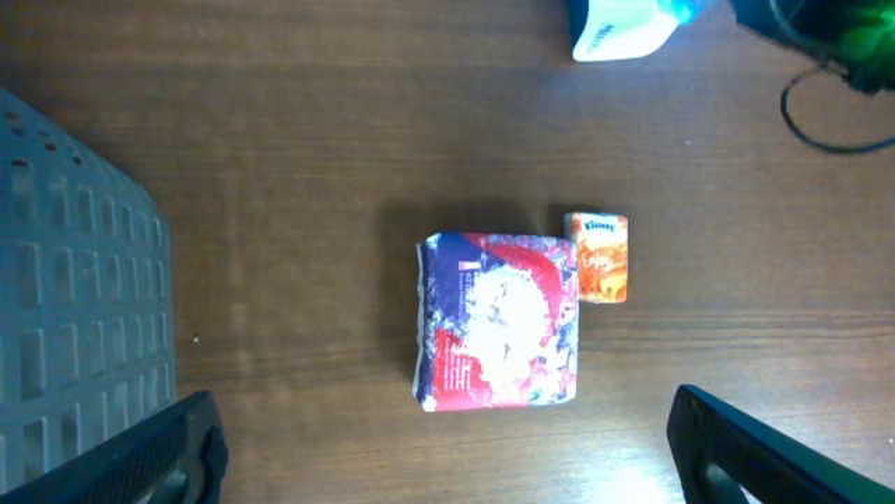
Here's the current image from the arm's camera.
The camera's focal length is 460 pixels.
Measured at the fingertips, my distance to the gray plastic basket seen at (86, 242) is 9.8 inches.
